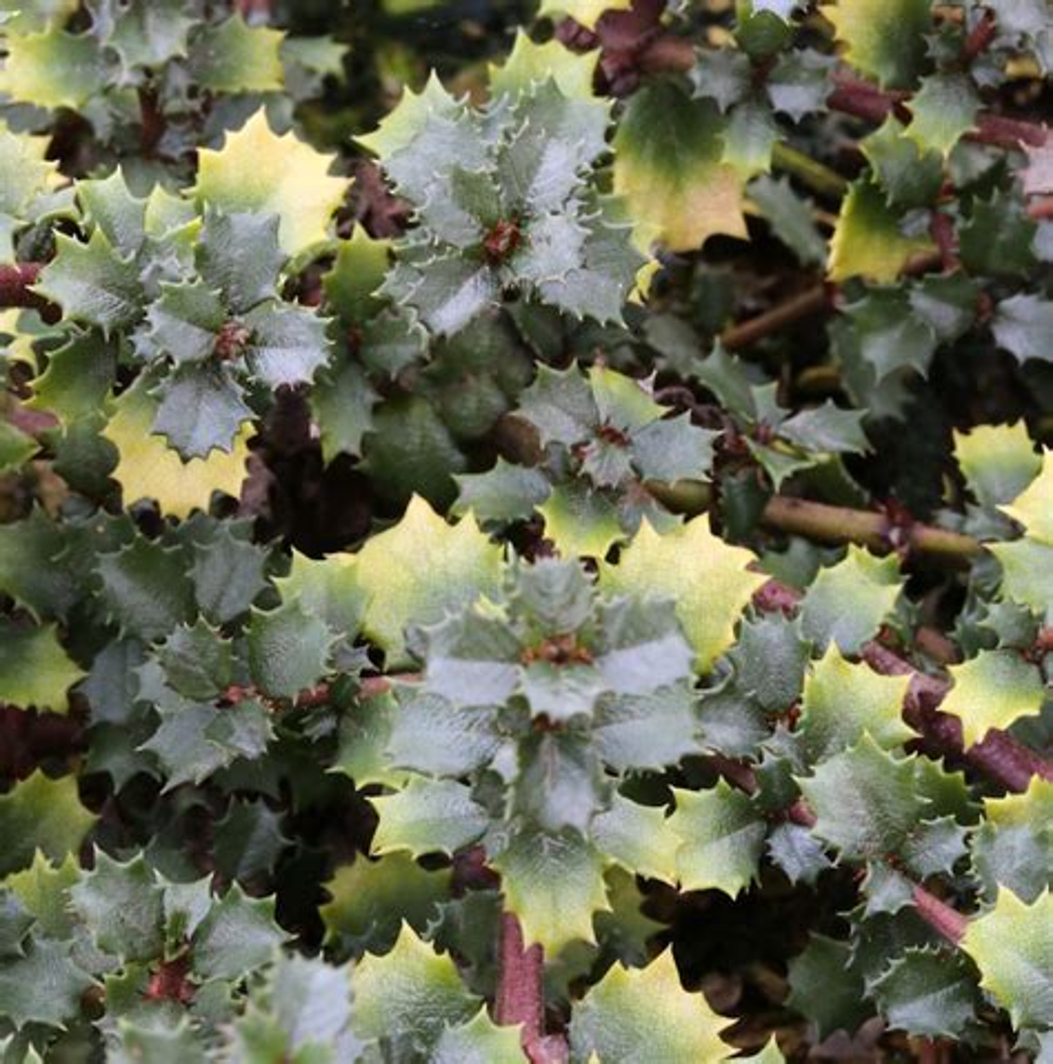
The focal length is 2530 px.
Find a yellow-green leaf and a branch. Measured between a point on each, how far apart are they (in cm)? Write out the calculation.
Yellow-green leaf: pixel (676, 169), depth ~ 36.8 cm
Branch: pixel (867, 529), depth ~ 36.4 cm
Difference in the image plane ~ 5.9 cm
Depth difference = 36.8 - 36.4 = 0.4 cm
Straight-line distance = sqrt(difference in the image plane**2 + depth difference**2) = sqrt(5.9**2 + 0.4**2) = 5.9 cm
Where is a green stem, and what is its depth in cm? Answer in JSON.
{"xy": [809, 172], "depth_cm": 42.0}
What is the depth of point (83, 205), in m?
0.31
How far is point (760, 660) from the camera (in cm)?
31.5
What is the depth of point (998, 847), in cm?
30.4
